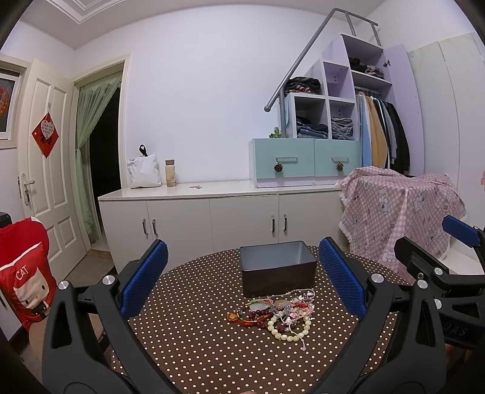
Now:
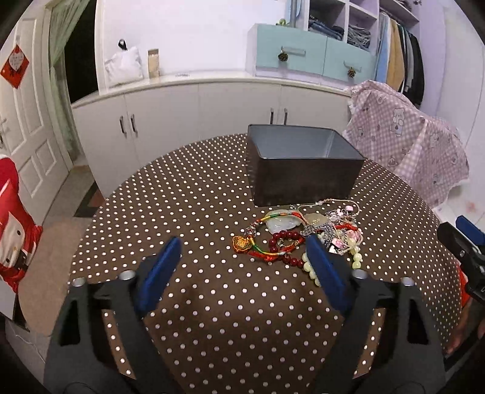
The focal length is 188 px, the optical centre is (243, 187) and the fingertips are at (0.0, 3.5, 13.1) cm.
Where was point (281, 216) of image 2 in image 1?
[258, 302]
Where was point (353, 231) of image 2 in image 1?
[307, 308]
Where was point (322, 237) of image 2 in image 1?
[283, 312]
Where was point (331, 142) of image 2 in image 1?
[300, 251]
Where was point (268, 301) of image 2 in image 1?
[245, 346]
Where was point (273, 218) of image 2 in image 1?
[253, 303]
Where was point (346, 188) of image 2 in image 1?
[311, 281]
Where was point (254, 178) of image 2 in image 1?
[242, 281]
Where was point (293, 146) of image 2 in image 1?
[273, 257]
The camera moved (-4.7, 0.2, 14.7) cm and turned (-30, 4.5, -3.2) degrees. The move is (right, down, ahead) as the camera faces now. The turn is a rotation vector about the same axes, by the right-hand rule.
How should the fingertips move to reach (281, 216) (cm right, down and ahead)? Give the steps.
In image 1: (258, 302)
Lens distortion: large, but it mostly cancels out here
Corrected for the turn = (258, 302) rotated by (30, -4.5, 3.2) degrees = (239, 192)
Disparity in x = 239 - 281 = -42 px
Pixels from centre = 239 - 243 = -4 px
Depth = (focal length * move right - pixels from centre * move ahead) / disparity = (188 * (-4.7) - (-4) * 14.7) / (-42) = (-883.6 - (-58.8)) / (-42) = -824.8 / (-42) = 19.6 cm
Right of the camera ~ 4.1 cm
Down from the camera ~ 3.1 cm
From the fingertips = (right, down, depth) - fingertips = (4.1, 3.1, 19.6) - (0.0, 3.5, 13.1) = (4.1, -0.4, 6.5) cm
Would the fingertips close on that exact spot? no
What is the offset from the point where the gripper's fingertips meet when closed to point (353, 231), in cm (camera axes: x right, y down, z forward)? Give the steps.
In image 1: (307, 308)
Lens distortion: large, but it mostly cancels out here
Corrected for the turn = (307, 308) rotated by (30, -4.5, 3.2) degrees = (279, 197)
Disparity in x = 279 - 353 = -74 px
Pixels from centre = 279 - 243 = 36 px
Depth = (focal length * move right - pixels from centre * move ahead) / disparity = (188 * (-4.7) - 36 * 14.7) / (-74) = (-883.6 - 529.2) / (-74) = -1412.8 / (-74) = 19.1 cm
Right of the camera ~ 13.0 cm
Down from the camera ~ 5.3 cm
From the fingertips = (right, down, depth) - fingertips = (13.0, 5.3, 19.1) - (0.0, 3.5, 13.1) = (13.0, 1.8, 6.0) cm
Would the fingertips close on that exact spot? no
